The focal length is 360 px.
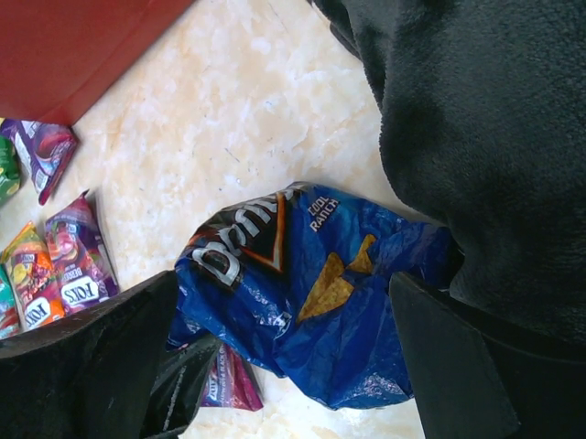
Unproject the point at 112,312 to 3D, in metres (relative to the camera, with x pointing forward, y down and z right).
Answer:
(0.092, 0.023, -0.047)

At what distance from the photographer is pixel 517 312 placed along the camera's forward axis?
120 mm

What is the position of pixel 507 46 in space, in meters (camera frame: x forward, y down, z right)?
(0.094, -0.047, 0.057)

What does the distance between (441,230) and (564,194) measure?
0.137 metres

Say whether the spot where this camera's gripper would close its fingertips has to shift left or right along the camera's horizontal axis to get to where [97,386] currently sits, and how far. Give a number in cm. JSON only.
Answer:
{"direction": "left", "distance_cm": 4.3}

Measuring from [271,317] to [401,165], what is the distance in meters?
0.122

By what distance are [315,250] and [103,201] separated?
1.207 feet

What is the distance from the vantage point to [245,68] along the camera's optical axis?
354mm

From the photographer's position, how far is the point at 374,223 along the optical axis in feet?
0.886

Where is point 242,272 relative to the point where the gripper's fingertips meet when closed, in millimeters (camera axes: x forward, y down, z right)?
(75, 11, -28)

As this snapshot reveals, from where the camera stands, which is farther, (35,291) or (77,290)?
(35,291)

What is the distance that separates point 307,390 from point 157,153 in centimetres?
33.5

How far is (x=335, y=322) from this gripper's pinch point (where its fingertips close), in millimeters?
81

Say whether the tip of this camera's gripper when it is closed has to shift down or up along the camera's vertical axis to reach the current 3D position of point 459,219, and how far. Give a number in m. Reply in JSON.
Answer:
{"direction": "up", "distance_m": 0.022}

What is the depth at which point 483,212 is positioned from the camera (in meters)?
0.121

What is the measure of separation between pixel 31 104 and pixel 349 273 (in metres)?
0.436

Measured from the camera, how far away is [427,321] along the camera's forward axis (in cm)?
10.9

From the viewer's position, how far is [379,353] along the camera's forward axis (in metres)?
0.180

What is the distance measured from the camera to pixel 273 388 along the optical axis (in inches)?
14.27

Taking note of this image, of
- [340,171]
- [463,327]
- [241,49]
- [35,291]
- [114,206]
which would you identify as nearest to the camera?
[463,327]

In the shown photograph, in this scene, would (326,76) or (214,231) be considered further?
(326,76)

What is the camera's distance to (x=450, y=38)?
0.369 feet

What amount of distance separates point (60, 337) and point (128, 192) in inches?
16.83

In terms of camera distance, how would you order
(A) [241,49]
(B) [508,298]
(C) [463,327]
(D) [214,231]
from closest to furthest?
(C) [463,327] → (B) [508,298] → (D) [214,231] → (A) [241,49]

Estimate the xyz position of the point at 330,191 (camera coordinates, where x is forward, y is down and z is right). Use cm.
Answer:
(29.2, -2.5, 3.1)

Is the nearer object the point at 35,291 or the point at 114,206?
the point at 114,206

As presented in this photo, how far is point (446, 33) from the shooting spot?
0.369 ft
